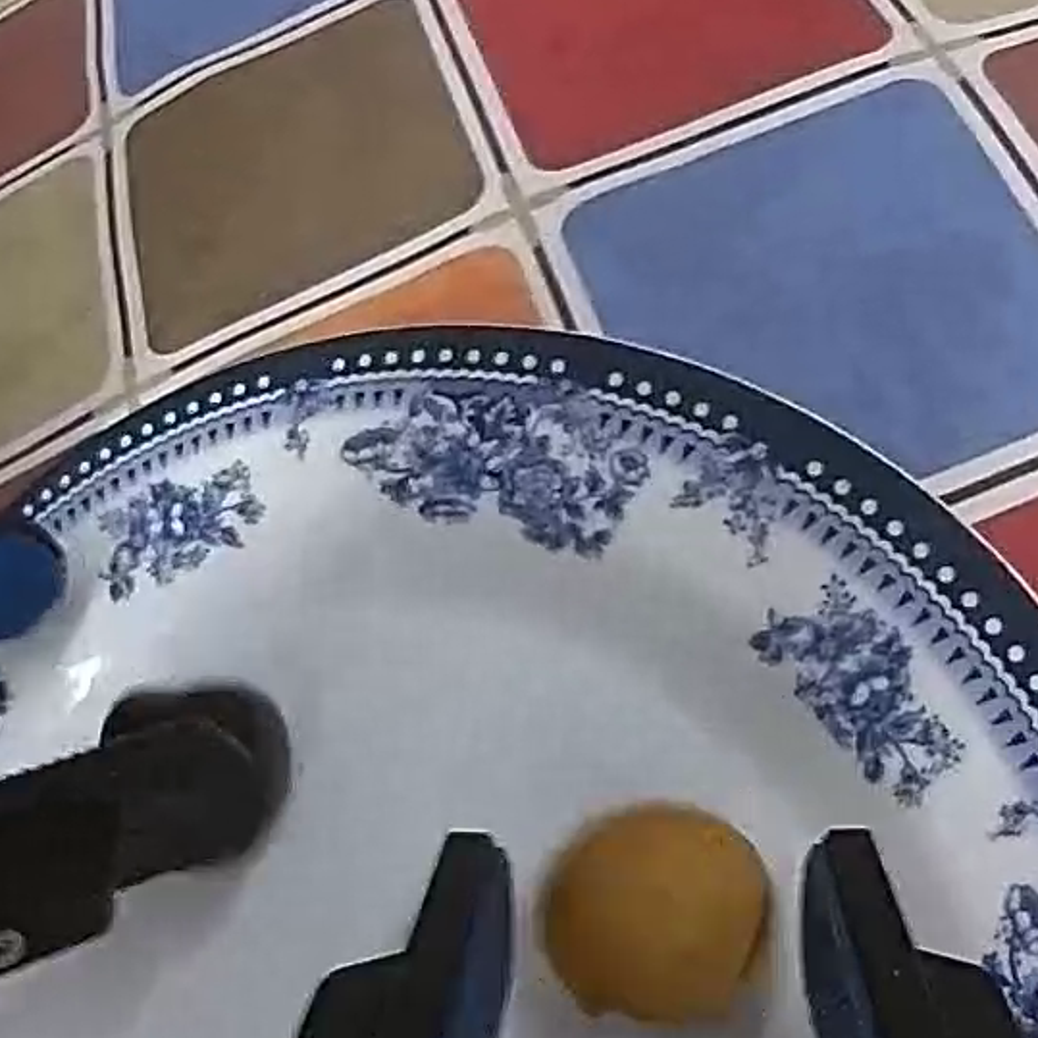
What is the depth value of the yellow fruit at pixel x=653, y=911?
11.9 cm.
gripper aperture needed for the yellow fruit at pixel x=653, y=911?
2.4 cm.
